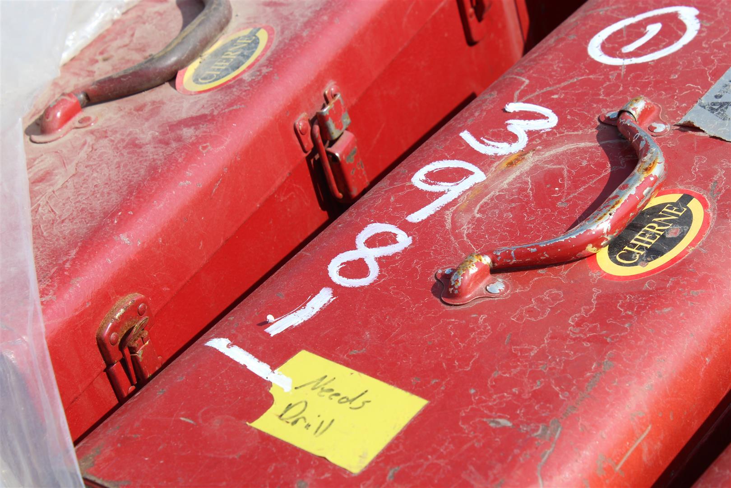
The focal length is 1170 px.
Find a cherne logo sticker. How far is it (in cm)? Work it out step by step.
Location: (656, 236)
Endpoints: (605, 273), (706, 201)
Apparent span = sqrt((706 - 605)**2 + (273 - 201)**2) = 124 px
Actual span ~ 6.5 cm
Depth = focal length * actual span / apparent span = 1170 * 6.5 / 124 = 61.3 cm
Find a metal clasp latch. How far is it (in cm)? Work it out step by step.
Location: (334, 146)
Endpoints: (325, 91), (352, 200)
Apparent span = sqrt((352 - 325)**2 + (200 - 91)**2) = 112 px
Actual span ~ 7.6 cm
Depth = focal length * actual span / apparent span = 1170 * 7.6 / 112 = 79.4 cm
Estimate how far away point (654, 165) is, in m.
0.625
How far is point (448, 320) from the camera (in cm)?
60.4
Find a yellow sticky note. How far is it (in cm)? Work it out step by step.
Location: (335, 412)
Endpoints: (274, 400), (407, 422)
Apparent span = sqrt((407 - 274)**2 + (422 - 400)**2) = 135 px
Actual span ~ 6.7 cm
Depth = focal length * actual span / apparent span = 1170 * 6.7 / 135 = 58.1 cm
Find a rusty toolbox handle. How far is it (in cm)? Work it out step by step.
Location: (591, 226)
Endpoints: (446, 303), (668, 129)
Apparent span = sqrt((668 - 446)**2 + (303 - 129)**2) = 282 px
Actual span ~ 14.7 cm
Depth = focal length * actual span / apparent span = 1170 * 14.7 / 282 = 61.0 cm
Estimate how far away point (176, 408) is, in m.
0.607
